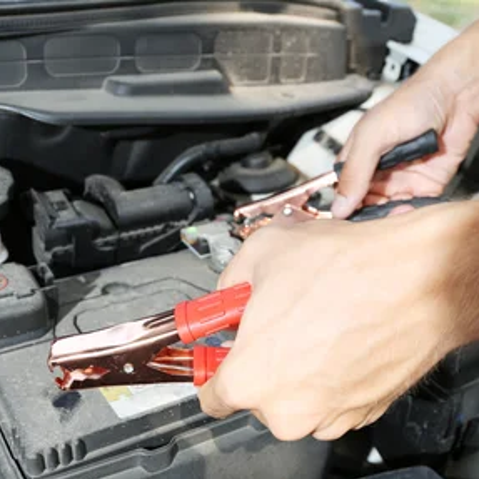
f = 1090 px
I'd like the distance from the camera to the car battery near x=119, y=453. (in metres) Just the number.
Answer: 0.656
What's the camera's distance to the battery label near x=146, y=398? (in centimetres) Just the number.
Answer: 67.2
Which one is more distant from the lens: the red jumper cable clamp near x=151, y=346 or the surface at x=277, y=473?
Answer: surface at x=277, y=473
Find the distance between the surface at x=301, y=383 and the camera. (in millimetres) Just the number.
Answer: 587
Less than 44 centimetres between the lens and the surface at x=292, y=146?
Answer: no
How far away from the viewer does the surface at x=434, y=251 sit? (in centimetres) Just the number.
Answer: 57.0
